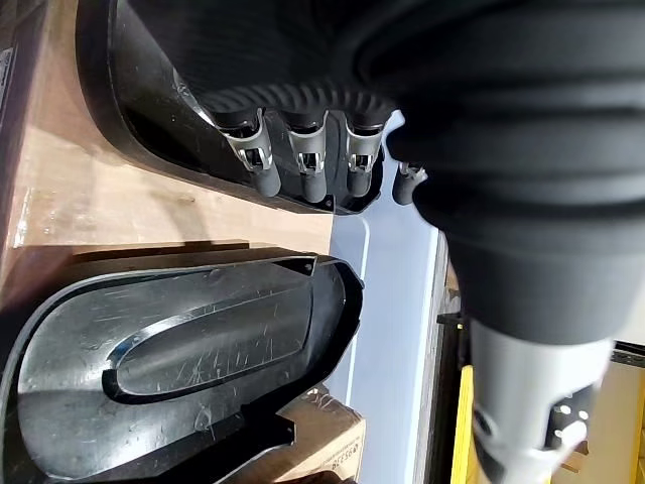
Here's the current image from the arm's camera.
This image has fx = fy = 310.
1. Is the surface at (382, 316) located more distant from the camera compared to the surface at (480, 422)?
yes
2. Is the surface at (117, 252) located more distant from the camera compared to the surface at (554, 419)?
yes
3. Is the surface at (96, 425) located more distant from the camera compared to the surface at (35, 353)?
yes
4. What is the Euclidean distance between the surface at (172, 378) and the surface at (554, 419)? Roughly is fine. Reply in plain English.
218mm
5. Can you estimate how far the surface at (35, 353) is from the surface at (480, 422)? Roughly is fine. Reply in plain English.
Roughly 194mm.
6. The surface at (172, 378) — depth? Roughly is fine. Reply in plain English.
Approximately 213mm.
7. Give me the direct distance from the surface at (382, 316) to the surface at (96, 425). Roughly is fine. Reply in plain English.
About 320mm.
